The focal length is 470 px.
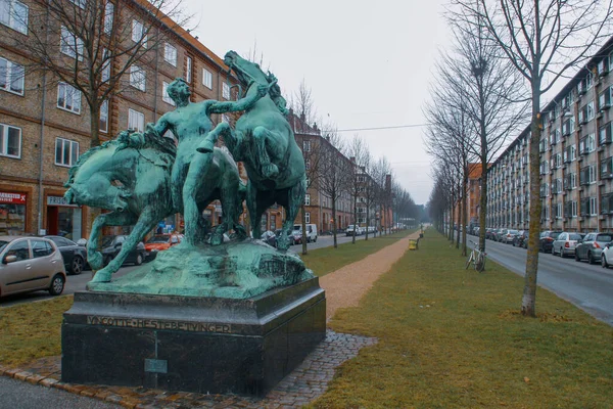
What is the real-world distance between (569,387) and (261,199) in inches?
157

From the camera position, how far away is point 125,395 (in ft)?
13.5

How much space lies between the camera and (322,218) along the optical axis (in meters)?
74.7

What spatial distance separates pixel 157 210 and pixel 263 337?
199 centimetres

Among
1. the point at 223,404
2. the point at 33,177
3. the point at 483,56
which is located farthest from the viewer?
the point at 33,177

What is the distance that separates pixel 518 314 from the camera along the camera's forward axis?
8.53 metres

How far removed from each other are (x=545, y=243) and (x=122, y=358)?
35.6 m

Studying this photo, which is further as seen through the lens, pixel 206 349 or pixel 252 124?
pixel 252 124

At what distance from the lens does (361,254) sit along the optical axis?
27875 millimetres

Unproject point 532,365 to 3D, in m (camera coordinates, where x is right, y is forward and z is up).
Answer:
(2.53, 5.26, -1.80)

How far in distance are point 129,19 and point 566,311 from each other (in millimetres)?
12614

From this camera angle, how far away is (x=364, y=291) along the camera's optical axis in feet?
39.4

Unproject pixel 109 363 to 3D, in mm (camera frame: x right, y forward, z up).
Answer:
(-1825, 4367, -1474)

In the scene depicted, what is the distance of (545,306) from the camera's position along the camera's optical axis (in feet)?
32.4

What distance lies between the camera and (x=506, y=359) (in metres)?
5.51

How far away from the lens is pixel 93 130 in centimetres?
1132

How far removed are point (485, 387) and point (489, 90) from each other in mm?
11825

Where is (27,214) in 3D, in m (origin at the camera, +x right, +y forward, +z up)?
(-14.29, 24.06, -0.50)

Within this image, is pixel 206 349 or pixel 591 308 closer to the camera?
pixel 206 349

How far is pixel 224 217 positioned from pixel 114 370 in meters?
2.25

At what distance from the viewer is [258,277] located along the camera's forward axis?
193 inches

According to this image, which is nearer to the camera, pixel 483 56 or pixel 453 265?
pixel 483 56

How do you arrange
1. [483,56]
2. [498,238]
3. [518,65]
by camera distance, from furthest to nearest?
[498,238], [483,56], [518,65]
